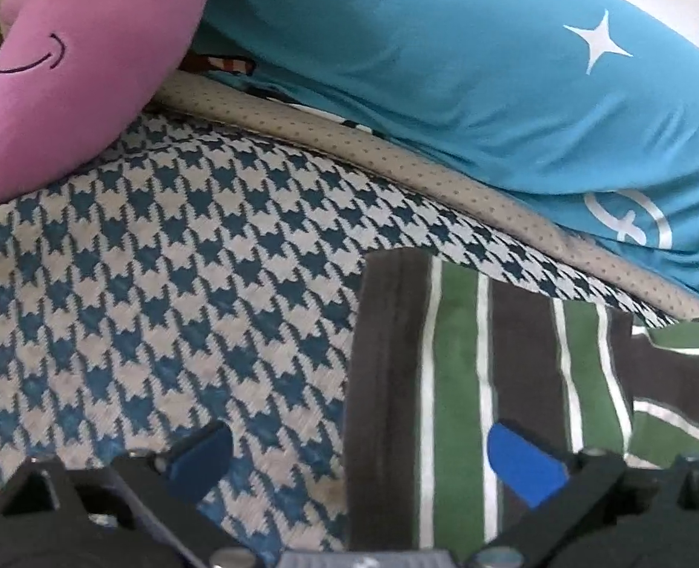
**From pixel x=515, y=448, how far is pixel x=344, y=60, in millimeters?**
284 millimeters

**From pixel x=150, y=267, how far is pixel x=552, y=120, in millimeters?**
264 millimeters

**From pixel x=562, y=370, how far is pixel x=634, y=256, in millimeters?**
139 millimeters

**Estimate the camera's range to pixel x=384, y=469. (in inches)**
6.7 inches

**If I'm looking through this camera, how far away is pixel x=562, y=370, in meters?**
0.214 meters

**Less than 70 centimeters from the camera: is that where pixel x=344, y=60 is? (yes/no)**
Yes

